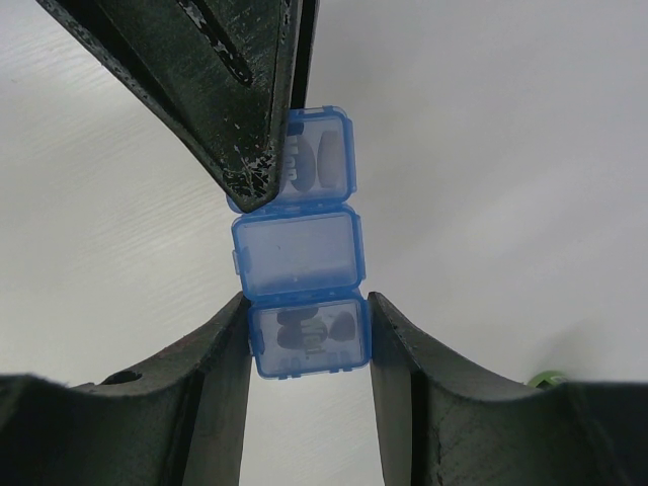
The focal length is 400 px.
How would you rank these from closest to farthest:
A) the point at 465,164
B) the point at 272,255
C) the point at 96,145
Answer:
1. the point at 272,255
2. the point at 96,145
3. the point at 465,164

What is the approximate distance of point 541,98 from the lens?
12.46 inches

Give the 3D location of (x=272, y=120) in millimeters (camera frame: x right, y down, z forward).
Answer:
(-13, -32, 102)

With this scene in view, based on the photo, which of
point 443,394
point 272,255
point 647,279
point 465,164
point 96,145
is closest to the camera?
point 443,394

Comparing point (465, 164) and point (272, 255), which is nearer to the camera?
point (272, 255)

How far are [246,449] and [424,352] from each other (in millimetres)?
290

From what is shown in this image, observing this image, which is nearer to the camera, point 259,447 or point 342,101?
point 342,101

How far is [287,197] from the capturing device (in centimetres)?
12.2

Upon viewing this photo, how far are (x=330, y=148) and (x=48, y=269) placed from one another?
27.5 centimetres

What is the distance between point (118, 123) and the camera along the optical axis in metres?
0.29

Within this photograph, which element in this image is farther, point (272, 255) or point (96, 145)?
point (96, 145)

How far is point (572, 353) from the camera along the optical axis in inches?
13.61

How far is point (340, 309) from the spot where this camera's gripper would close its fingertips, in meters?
0.02

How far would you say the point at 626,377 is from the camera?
13.94 inches

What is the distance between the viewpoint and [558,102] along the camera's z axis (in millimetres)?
318

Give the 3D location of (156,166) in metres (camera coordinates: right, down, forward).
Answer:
(-0.124, -0.059, 0.293)

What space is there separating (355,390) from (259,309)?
0.23 metres

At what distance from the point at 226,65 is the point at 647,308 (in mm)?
413

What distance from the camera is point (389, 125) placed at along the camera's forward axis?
1.007 feet

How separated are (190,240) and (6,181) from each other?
0.14m

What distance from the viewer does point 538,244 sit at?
331 mm

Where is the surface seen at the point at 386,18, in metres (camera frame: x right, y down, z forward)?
(0.047, -0.172, 0.297)

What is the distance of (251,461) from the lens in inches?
12.88

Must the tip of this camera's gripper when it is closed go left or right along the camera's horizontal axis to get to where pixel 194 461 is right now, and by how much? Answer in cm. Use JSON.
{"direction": "left", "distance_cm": 2.0}

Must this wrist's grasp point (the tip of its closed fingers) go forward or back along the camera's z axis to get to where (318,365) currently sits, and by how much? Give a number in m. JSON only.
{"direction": "back", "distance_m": 0.018}

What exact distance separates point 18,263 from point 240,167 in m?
0.28

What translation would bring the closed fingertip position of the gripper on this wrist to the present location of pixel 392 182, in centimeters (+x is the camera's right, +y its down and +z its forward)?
(5.8, -7.0, 16.3)
